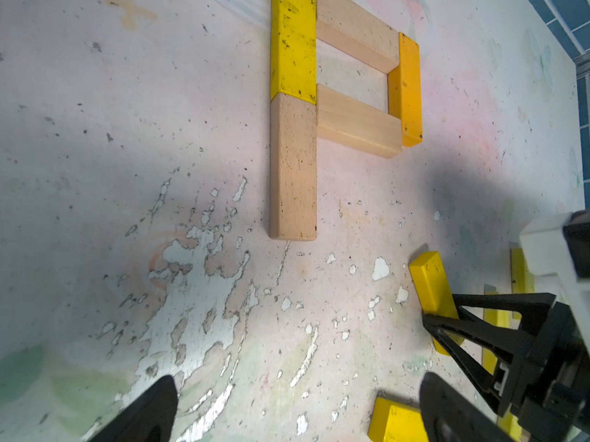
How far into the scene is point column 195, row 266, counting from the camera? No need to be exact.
14cm

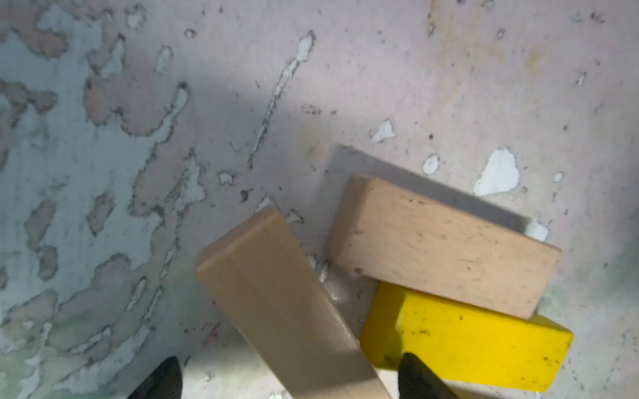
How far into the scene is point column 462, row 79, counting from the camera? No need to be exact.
10cm

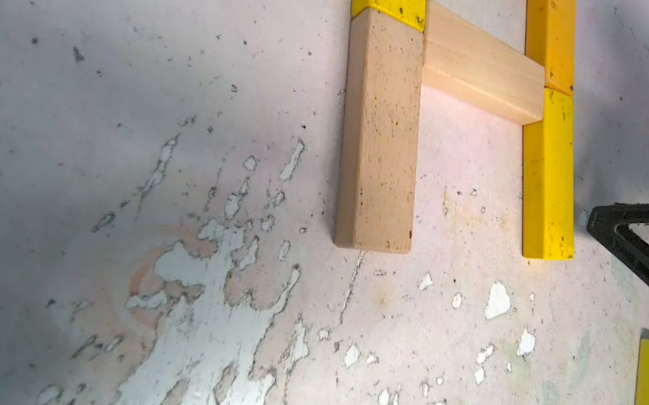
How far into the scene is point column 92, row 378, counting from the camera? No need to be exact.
12cm

